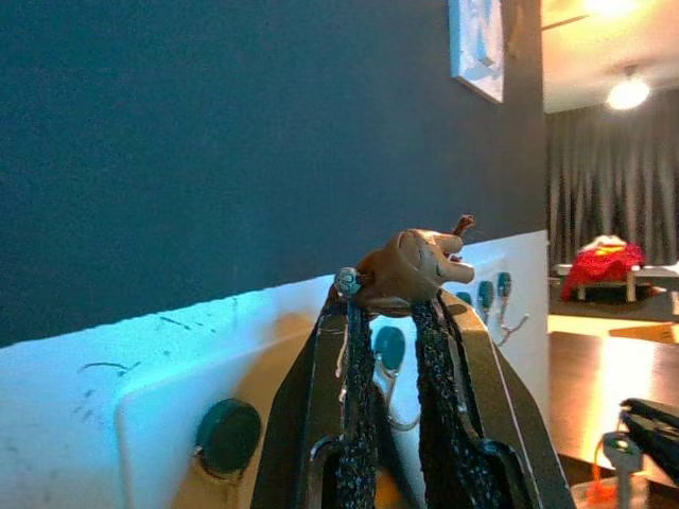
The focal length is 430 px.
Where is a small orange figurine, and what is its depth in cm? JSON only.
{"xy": [404, 273], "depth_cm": 9.3}
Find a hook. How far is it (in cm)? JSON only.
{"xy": [505, 278], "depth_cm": 34.5}
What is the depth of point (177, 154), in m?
0.119
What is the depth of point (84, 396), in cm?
9.6
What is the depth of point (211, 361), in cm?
12.2
